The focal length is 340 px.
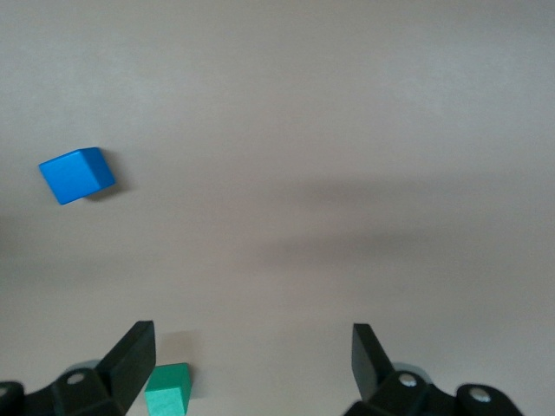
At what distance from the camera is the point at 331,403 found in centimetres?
54.0

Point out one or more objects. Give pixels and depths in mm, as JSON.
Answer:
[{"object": "green cube", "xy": [167, 390], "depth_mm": 448}, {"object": "blue block", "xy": [76, 173], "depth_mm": 366}]

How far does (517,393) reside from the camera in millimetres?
570

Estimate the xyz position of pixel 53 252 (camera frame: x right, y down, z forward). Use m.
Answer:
(-0.297, 0.057, 0.436)

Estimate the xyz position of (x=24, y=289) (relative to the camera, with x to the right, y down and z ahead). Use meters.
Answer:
(-0.340, 0.108, 0.444)

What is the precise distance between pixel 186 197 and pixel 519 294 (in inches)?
20.68

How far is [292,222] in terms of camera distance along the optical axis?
18.03 inches

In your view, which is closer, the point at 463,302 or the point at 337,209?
the point at 337,209

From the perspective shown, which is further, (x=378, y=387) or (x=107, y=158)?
(x=107, y=158)

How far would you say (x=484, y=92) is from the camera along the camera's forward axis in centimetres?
44.3

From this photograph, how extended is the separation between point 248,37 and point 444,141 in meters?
0.290

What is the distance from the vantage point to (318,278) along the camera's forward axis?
48.2 cm

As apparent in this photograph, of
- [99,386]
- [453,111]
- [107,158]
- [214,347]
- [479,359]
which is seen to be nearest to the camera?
[99,386]

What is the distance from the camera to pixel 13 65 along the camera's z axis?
383mm

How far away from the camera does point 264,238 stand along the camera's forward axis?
46.0 centimetres

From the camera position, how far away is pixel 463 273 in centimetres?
50.3

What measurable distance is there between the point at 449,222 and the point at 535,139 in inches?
6.44

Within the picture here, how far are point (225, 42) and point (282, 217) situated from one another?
22.9 cm
